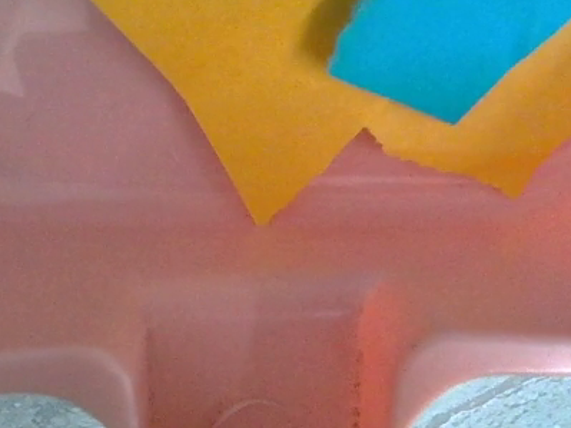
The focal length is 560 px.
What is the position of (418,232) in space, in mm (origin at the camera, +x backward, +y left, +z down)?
(-68, -16, 2)

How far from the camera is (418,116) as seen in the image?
6.6cm

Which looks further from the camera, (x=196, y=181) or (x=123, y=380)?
(x=196, y=181)

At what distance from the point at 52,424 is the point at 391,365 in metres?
0.086

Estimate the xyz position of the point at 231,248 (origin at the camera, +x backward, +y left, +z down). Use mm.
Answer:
(-65, 6, 4)

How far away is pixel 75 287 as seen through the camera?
0.058 m

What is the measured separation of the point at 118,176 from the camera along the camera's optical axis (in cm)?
7.3

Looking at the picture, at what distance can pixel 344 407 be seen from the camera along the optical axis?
60 mm

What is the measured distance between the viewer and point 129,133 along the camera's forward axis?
0.072 m

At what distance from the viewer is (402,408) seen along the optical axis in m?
0.053

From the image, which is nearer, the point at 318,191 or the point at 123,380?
the point at 123,380

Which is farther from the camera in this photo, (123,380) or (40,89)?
(40,89)

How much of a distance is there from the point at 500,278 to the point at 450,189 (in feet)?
0.050

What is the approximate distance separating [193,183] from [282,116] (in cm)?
1.7

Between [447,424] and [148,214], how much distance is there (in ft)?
0.343

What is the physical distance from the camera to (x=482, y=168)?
71 millimetres

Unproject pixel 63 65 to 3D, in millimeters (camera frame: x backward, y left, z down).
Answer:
(-70, 28, -19)

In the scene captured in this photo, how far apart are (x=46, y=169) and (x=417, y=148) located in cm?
4.7

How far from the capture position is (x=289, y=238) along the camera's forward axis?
0.067m

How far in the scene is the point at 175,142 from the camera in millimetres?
72

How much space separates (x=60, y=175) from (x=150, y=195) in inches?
0.48
